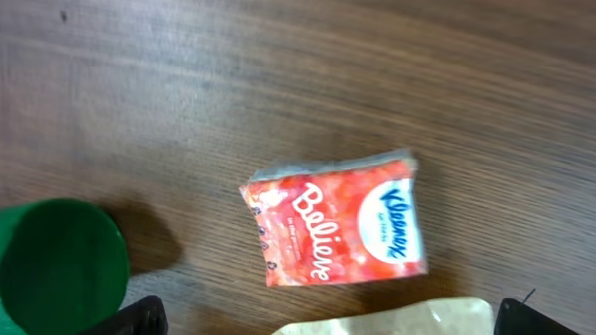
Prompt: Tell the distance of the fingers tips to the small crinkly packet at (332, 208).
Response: Approximately 1.9 inches

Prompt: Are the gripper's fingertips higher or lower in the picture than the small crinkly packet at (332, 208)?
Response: Lower

